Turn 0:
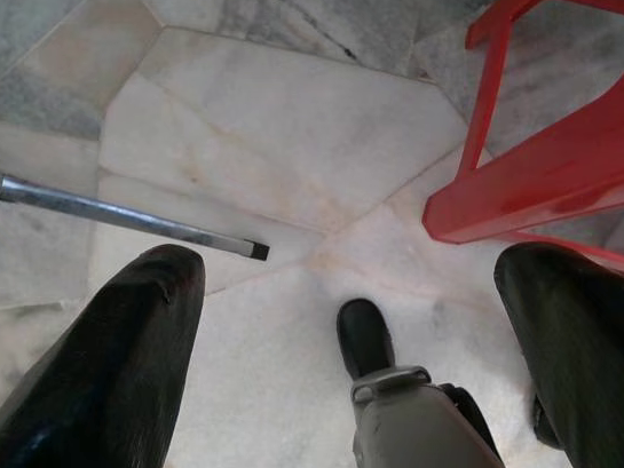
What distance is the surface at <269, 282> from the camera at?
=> 26.0 inches
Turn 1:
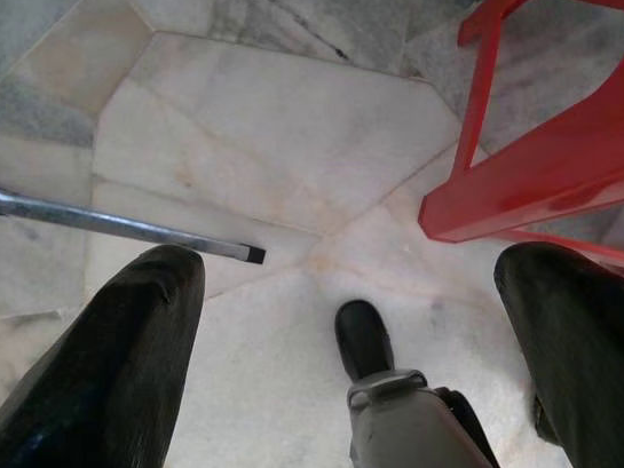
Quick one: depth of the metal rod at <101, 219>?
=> 18.9 inches
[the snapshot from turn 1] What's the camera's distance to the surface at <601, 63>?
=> 25.8 inches
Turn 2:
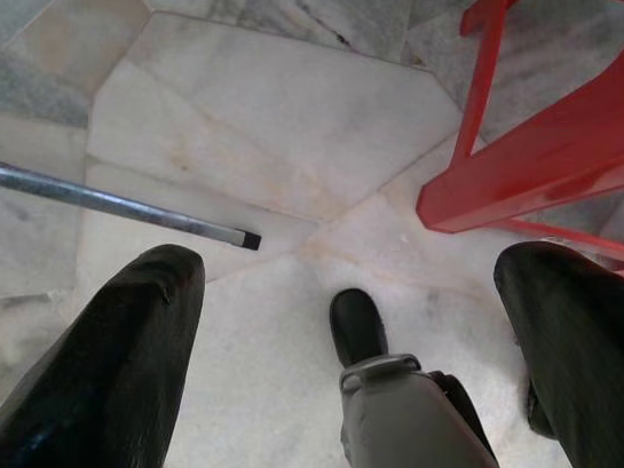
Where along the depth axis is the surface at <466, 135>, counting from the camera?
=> 21.5 inches
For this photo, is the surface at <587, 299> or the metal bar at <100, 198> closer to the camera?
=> The surface at <587, 299>
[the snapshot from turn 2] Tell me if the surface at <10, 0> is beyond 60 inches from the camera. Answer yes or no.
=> No
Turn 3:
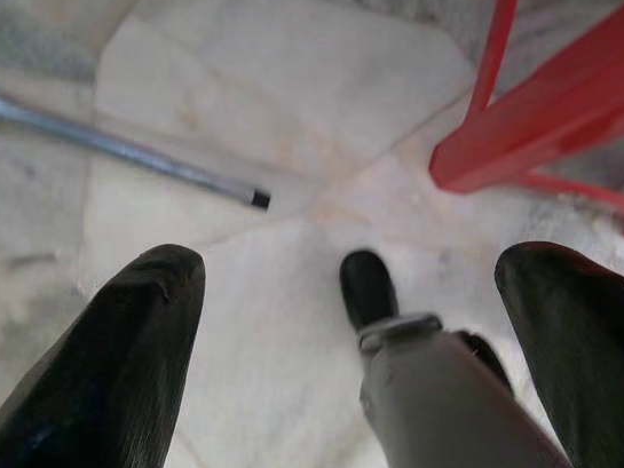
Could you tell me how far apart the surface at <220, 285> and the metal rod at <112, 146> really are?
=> 9.6 inches
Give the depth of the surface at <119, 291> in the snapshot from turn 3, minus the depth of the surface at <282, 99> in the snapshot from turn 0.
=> -23.5 inches
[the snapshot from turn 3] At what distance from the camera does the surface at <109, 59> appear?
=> 25.5 inches
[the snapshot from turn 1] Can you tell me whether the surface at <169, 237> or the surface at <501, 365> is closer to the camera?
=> The surface at <169, 237>
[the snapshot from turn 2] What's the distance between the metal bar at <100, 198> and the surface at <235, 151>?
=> 9.3 inches
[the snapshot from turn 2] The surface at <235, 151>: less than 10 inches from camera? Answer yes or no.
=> No
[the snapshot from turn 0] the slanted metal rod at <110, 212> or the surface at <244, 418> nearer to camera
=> The slanted metal rod at <110, 212>
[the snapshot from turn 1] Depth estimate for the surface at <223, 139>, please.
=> 26.3 inches
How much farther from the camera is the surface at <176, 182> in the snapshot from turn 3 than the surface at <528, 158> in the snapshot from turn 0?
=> 9.3 inches
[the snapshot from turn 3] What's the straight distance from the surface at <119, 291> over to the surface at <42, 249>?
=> 26.0 inches
